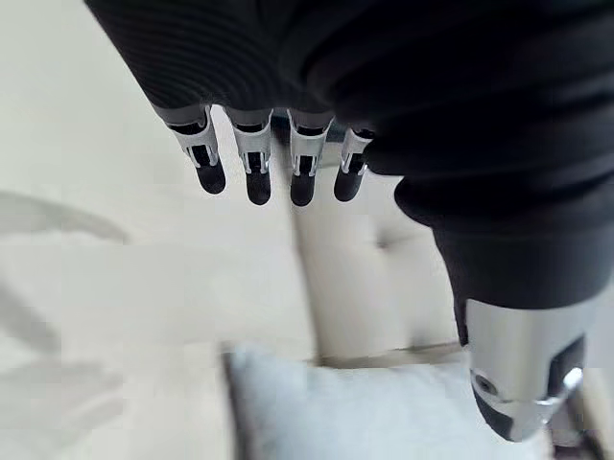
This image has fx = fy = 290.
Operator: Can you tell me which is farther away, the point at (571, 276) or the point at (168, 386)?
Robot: the point at (168, 386)
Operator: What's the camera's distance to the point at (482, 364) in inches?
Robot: 3.5 inches
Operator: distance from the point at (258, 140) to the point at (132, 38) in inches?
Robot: 3.3 inches
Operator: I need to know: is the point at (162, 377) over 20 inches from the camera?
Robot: no
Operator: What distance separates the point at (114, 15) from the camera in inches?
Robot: 2.4 inches
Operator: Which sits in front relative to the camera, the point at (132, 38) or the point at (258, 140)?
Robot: the point at (132, 38)
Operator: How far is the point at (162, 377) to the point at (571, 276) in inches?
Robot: 9.6 inches
